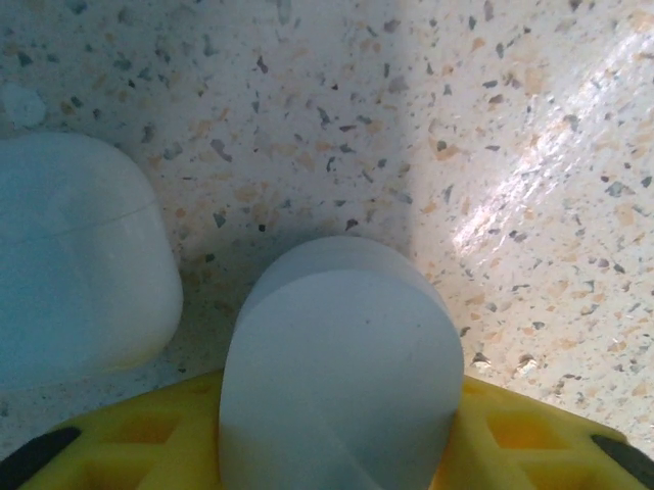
From where this photo was taken, how far away is the point at <340, 252>? Answer in inches. Digits only.
2.7
Can you tell how far the pale blue case located at <72, 271> is from the camera? Answer in inches. Digits only.
2.5
what depth is the white case located at <342, 368> at
Answer in inches. Digits only.
2.5
How much is the distance from the point at <492, 358> to the white case located at <342, 368>? Answer in inches. Digits only.
1.9
What is the distance between the camera and the speckled desk located at <491, 123>? Answer in inches. Digits only.
3.0
For my depth test, please say which of the point at <120, 441> and the point at <579, 397> is the farther object.
point at <579, 397>
